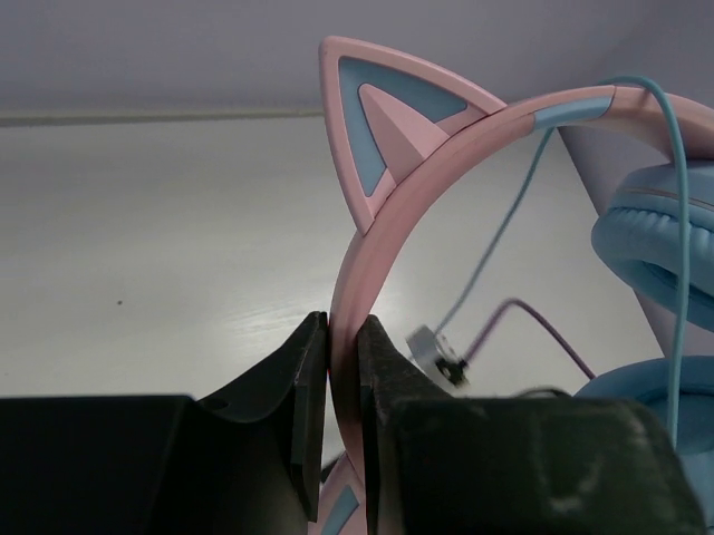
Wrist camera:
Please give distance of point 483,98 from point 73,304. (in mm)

525 millimetres

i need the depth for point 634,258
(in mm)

150 millimetres

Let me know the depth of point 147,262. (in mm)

536 millimetres

